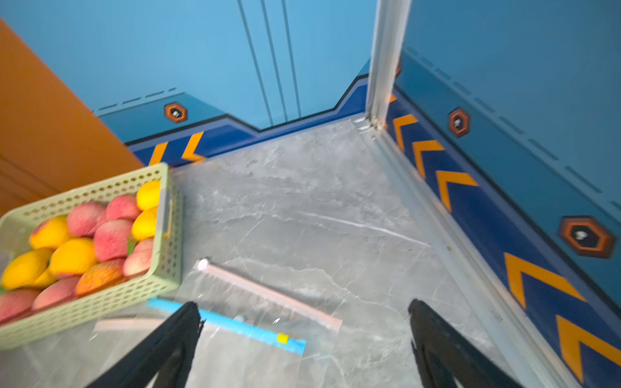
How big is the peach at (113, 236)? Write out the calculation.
Real size ≈ 5.8 cm
Opposite edges: (111, 221), (116, 257)
Size in the image = sqrt((116 - 111)^2 + (257 - 221)^2) = 36 px
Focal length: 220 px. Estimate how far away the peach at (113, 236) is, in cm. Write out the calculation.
Depth = focal length * real size / size in the image = 220 * 5.8 / 36 = 35.4 cm
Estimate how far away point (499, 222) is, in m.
0.33
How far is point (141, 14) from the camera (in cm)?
33.6
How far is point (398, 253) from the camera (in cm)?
35.0
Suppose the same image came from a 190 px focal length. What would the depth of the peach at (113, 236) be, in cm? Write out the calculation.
Depth = focal length * real size / size in the image = 190 * 5.8 / 36 = 30.6 cm
